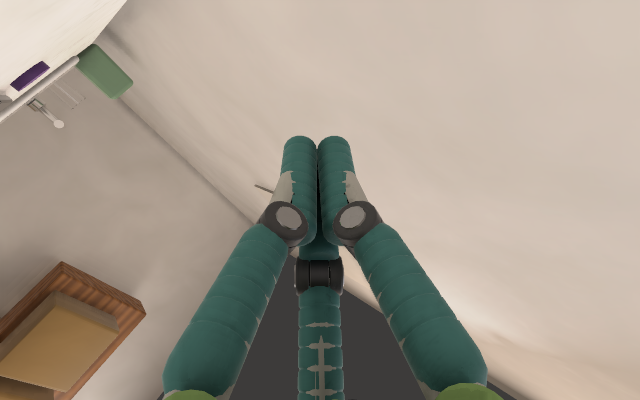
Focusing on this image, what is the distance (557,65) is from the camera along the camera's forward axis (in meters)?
0.23

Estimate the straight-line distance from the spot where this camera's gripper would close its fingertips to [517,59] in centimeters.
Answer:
21.3

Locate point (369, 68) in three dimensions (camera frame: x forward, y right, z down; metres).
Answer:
(0.351, 0.055, -0.145)

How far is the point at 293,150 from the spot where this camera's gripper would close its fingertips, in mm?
14

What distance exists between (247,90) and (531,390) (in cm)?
124.1

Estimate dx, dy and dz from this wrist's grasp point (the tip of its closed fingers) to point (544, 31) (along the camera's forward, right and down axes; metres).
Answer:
(0.088, 0.155, -0.103)

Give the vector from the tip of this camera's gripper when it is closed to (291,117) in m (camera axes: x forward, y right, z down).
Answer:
(0.441, -0.050, -0.136)

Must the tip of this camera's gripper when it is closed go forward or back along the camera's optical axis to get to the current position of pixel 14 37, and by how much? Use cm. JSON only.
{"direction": "forward", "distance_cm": 6.5}

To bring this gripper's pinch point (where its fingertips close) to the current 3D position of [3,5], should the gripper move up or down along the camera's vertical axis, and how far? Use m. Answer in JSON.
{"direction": "up", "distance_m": 0.069}

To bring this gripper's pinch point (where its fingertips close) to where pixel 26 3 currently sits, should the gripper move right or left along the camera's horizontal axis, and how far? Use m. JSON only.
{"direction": "left", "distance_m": 0.139}

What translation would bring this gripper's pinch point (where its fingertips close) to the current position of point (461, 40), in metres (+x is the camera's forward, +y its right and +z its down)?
(0.130, 0.116, -0.118)

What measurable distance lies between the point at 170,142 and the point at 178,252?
74.1 centimetres

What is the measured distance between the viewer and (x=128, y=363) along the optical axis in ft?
6.80

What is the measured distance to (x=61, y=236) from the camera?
1689 millimetres

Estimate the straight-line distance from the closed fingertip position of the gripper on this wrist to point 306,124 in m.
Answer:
0.44

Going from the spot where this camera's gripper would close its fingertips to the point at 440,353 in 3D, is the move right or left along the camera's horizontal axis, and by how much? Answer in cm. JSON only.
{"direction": "right", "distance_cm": 2.4}

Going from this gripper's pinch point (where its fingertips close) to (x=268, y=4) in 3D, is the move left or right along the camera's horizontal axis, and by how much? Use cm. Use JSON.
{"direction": "left", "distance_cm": 5.9}

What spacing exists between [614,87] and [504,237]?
0.27m

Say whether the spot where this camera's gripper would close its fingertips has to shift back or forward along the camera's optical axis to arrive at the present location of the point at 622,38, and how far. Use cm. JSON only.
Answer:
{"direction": "forward", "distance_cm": 6.5}

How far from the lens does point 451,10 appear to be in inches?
9.67
